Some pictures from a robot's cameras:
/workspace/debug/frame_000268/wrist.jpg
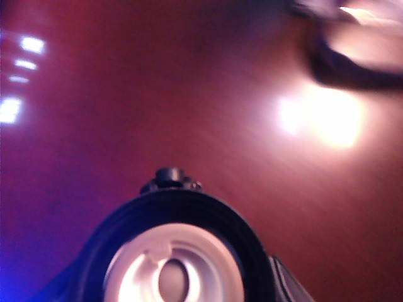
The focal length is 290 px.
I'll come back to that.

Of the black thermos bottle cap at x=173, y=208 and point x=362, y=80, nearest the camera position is the black thermos bottle cap at x=173, y=208.
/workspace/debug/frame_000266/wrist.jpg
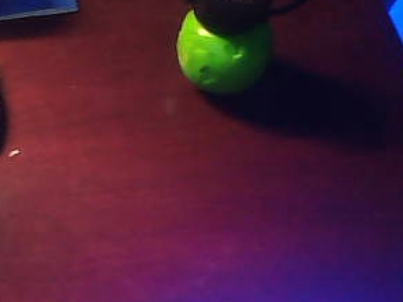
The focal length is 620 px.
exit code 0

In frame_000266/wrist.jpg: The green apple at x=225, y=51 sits 0.505 meters from the camera.
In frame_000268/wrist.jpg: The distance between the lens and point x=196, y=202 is 0.099 meters.
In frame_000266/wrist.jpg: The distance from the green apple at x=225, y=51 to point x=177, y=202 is 0.127 meters.
